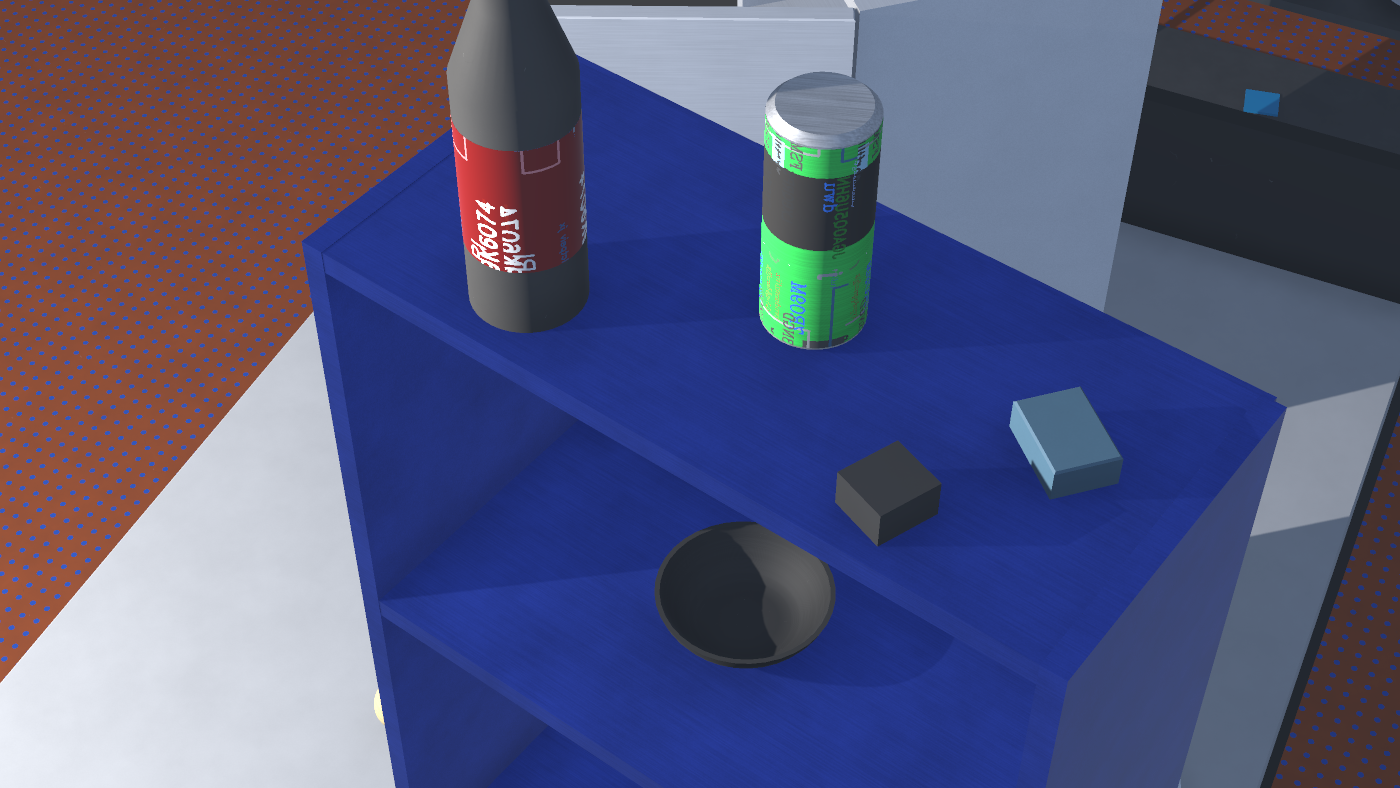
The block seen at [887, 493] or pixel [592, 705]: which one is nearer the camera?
block seen at [887, 493]
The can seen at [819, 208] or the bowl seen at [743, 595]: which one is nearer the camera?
can
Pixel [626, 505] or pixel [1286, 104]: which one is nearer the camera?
pixel [626, 505]
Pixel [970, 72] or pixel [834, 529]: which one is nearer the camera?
pixel [834, 529]
